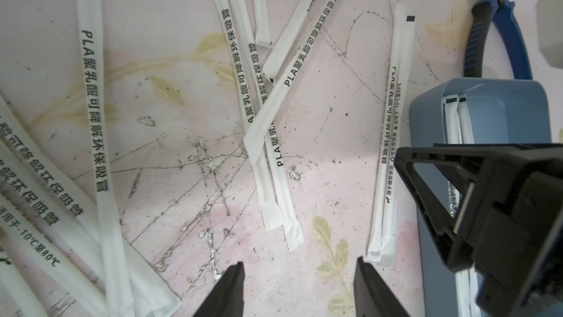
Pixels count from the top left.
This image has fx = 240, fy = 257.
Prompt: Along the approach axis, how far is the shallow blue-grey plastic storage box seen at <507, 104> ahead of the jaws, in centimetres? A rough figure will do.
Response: 24 centimetres

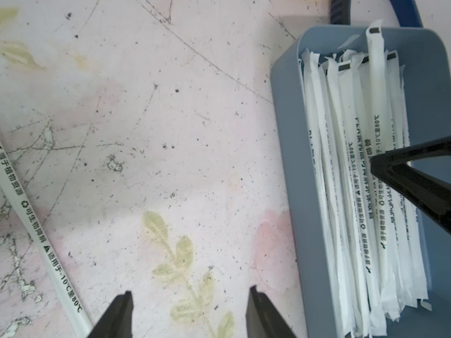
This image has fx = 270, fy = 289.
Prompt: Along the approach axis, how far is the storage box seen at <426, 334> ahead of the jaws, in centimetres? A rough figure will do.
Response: 9 centimetres

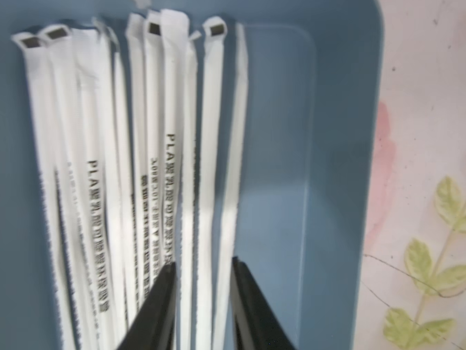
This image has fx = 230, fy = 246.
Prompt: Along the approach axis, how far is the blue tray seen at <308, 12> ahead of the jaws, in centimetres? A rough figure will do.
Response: 8 centimetres

